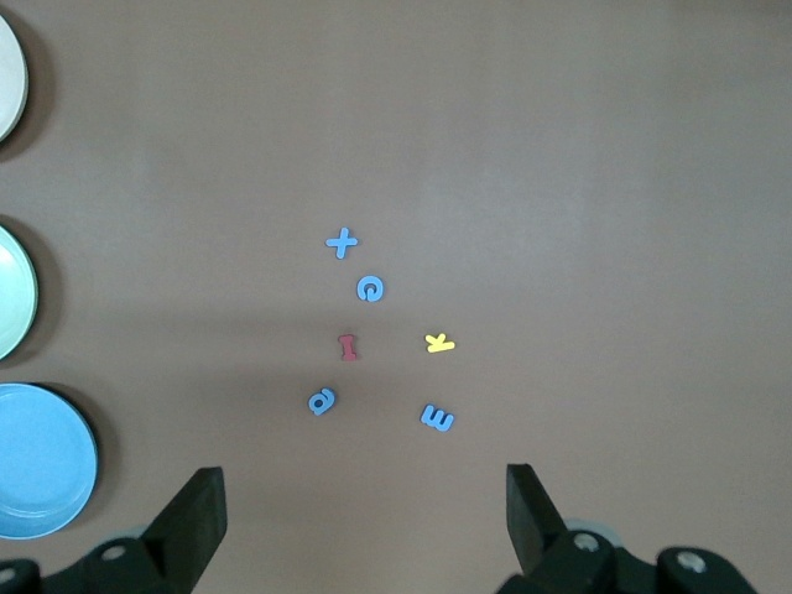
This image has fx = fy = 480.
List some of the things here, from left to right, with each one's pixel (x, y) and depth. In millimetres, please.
- white plate: [17, 279]; 584 mm
- blue plate: [48, 462]; 605 mm
- blue plastic letter: [322, 401]; 595 mm
- blue plus sign: [344, 240]; 584 mm
- blue plastic letter: [370, 288]; 588 mm
- blue plastic letter: [438, 418]; 594 mm

